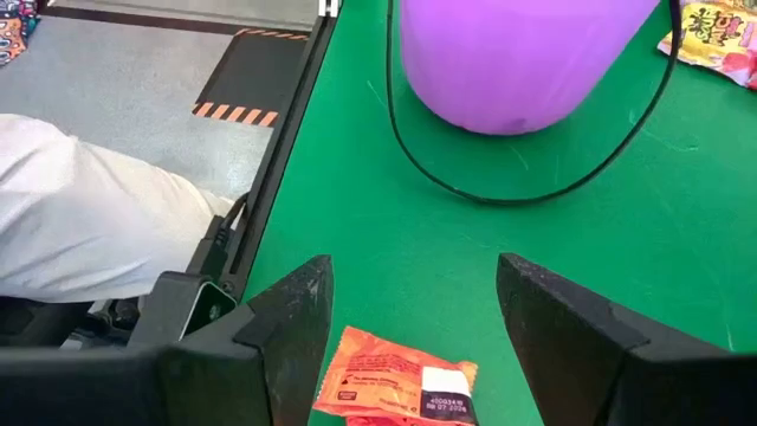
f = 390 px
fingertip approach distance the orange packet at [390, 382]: 5.3 centimetres
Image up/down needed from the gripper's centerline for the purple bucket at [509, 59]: up
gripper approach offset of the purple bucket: 13.6 centimetres
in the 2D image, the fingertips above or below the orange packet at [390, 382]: above
